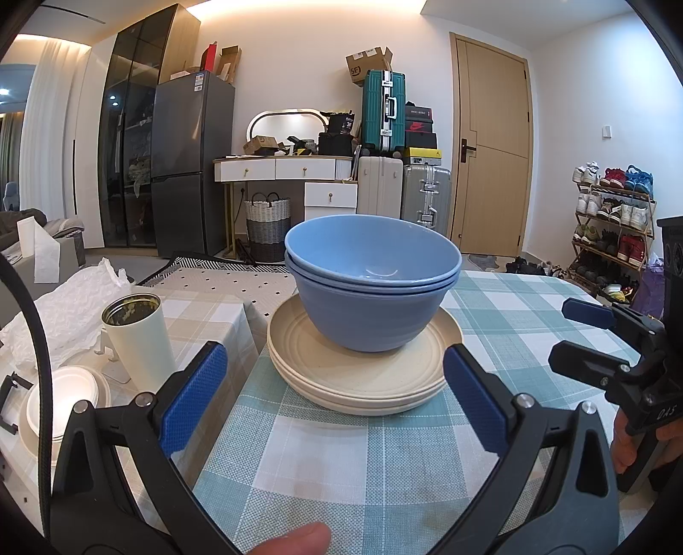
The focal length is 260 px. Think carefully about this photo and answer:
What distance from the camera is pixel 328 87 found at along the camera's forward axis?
202.5 centimetres

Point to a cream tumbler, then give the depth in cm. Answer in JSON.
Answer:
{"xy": [141, 342], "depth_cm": 24.9}

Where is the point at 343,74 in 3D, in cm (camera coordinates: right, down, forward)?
(8.2, -181.9, 196.4)

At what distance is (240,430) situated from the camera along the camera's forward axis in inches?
7.58

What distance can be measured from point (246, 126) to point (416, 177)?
1.701m

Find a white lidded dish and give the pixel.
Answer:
[60, 406]

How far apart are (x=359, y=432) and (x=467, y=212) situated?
8.688ft

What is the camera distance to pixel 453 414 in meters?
0.199

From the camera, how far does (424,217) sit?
1.868 m

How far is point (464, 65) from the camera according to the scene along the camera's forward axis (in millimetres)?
1861

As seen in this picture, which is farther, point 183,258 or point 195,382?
point 183,258

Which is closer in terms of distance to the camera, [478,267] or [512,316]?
[512,316]

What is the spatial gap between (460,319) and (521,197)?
9.130ft

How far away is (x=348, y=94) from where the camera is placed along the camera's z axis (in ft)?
6.683

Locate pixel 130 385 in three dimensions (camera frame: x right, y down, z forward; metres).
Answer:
(-0.309, 0.177, 0.275)

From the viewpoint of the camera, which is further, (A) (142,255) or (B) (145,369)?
(A) (142,255)

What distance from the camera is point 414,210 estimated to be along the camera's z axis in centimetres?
186.1

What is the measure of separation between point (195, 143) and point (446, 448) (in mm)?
2374

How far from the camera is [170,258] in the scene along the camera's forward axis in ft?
7.149
